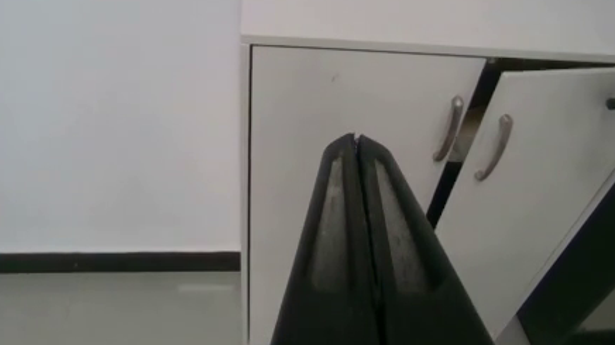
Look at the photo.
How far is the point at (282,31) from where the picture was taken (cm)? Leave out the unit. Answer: 40.0
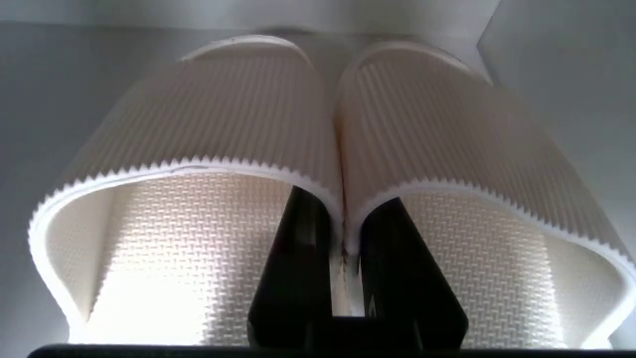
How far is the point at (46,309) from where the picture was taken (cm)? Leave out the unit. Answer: 16.4
